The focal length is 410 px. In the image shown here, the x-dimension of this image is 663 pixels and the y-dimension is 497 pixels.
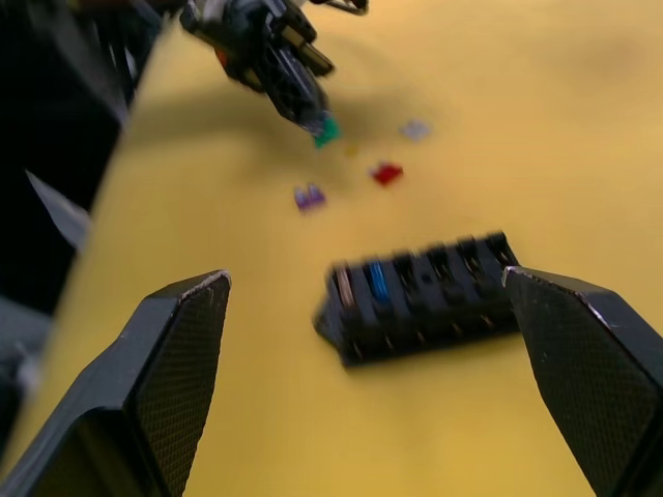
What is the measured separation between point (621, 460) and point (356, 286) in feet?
0.446

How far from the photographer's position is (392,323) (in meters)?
0.185

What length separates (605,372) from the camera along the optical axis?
2.63 inches

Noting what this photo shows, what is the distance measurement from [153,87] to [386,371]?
376 millimetres

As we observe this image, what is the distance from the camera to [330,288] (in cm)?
20.0

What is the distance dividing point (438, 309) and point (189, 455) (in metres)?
0.135

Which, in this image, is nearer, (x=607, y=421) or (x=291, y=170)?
(x=607, y=421)

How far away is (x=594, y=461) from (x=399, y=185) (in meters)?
0.224

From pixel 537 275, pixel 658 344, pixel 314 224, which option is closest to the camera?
pixel 658 344

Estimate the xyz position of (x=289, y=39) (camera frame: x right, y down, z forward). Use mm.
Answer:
(-29, -148, 288)

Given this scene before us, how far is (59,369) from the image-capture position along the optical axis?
0.218 m

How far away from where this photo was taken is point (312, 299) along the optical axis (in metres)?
0.228

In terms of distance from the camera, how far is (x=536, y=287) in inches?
3.53

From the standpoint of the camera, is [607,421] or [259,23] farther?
[259,23]

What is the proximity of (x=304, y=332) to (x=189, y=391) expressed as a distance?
0.143 m

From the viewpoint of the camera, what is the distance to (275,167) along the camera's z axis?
299 millimetres

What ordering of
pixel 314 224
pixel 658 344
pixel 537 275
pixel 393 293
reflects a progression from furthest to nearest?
pixel 314 224
pixel 393 293
pixel 537 275
pixel 658 344

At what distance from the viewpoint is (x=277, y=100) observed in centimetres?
28.6

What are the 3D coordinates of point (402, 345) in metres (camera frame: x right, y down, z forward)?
(0.035, 0.048, 0.197)

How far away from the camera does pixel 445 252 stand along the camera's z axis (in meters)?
0.199

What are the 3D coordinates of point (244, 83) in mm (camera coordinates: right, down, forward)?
(-67, -127, 314)

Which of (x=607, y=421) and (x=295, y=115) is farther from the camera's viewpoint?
(x=295, y=115)

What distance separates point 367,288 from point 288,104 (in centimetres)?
15.8
